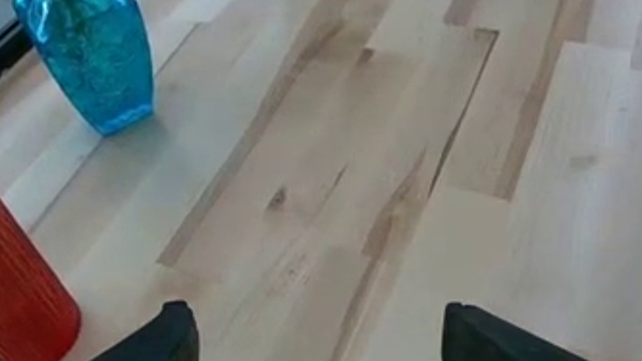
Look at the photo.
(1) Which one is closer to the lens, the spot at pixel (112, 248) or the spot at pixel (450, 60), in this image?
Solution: spot at pixel (112, 248)
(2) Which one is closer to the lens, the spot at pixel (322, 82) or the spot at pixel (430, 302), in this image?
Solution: spot at pixel (430, 302)
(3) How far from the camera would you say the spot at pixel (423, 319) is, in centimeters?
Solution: 31.7
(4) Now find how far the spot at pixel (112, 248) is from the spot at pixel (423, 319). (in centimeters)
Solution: 18.5
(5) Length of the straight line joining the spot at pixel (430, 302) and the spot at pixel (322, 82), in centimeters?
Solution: 19.2
